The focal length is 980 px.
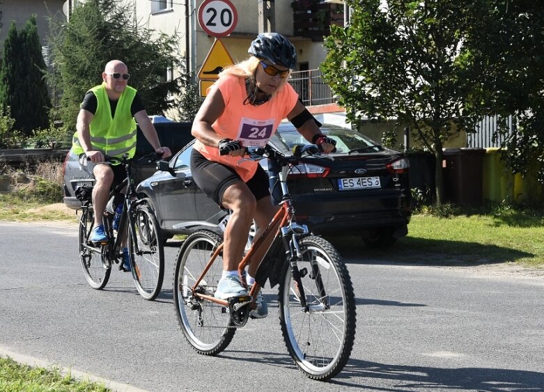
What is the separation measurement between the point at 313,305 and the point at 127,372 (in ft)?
3.79

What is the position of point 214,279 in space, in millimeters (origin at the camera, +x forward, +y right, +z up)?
(5969, -347, -507)

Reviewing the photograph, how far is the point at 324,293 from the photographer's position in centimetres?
514

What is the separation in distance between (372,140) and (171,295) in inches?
170

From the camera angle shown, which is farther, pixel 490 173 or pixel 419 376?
pixel 490 173

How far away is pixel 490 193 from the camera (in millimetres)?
16031

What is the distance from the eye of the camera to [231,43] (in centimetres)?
3656

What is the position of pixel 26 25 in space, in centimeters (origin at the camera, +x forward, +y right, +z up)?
(4184, -1046, 726)

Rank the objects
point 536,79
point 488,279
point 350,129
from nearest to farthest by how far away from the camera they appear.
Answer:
point 488,279 < point 350,129 < point 536,79

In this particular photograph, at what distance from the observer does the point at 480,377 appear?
207 inches

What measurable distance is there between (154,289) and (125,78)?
188 centimetres

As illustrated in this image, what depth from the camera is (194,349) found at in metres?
6.09

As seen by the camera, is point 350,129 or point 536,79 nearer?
point 350,129

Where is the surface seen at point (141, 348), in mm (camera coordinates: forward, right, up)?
(6195, -821, -961)

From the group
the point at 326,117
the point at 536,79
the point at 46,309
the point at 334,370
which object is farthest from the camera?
the point at 326,117

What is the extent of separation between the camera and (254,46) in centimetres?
543

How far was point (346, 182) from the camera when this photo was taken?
10.7 metres

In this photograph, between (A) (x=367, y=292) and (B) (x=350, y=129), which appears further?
(B) (x=350, y=129)

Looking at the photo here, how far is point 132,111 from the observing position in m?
8.65

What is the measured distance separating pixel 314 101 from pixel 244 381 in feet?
86.1

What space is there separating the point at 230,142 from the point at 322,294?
3.05 ft

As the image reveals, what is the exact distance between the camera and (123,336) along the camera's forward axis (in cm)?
661

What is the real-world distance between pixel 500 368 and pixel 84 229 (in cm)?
468
